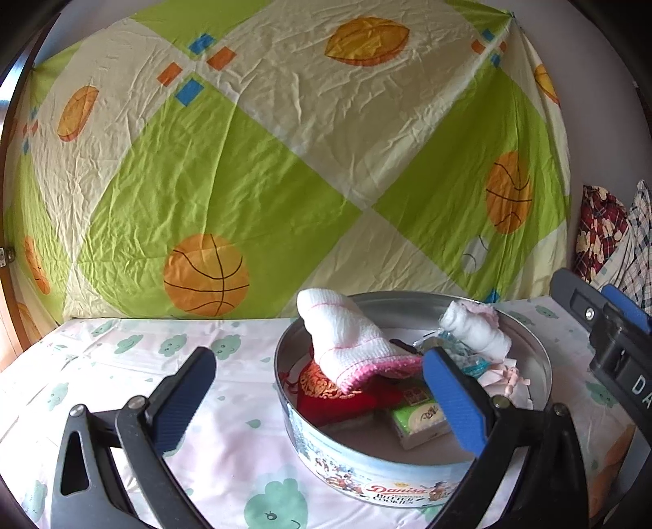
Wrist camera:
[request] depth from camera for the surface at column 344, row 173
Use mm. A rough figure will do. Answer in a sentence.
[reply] The depth is 322 mm.
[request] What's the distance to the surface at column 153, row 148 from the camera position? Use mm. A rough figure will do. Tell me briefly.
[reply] Maybe 277 mm.
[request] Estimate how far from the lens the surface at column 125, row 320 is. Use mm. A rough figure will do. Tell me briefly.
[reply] Around 390 mm.
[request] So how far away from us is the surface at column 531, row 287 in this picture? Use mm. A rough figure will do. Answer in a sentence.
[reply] The surface at column 531, row 287 sits about 412 mm away.
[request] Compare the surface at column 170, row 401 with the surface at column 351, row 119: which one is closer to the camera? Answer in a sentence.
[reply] The surface at column 170, row 401 is in front.
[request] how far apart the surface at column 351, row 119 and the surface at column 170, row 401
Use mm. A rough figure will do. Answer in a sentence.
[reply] I'd say 362 mm.
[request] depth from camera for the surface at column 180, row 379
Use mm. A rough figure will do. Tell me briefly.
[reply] Roughly 79 mm from the viewpoint.
